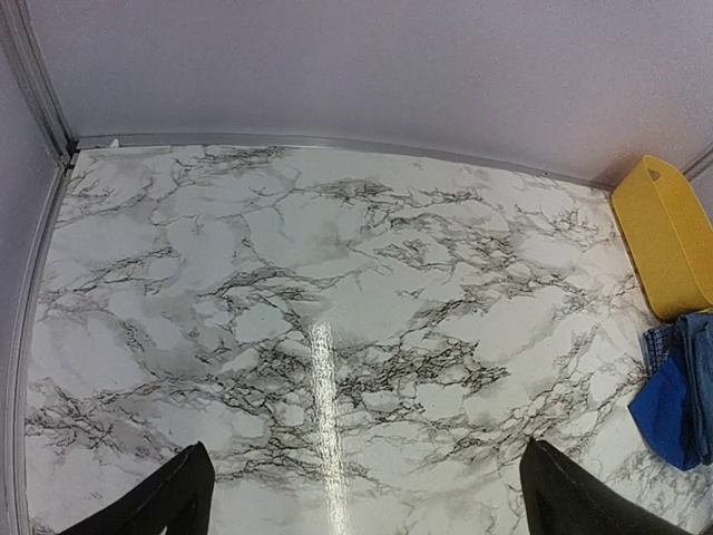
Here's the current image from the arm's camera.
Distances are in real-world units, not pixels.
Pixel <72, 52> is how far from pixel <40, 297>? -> 279 mm
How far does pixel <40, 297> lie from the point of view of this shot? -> 313 mm
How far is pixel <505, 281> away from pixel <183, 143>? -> 466 mm
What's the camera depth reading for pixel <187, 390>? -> 325 mm
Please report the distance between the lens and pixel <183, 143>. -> 440 mm
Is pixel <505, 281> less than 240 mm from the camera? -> no
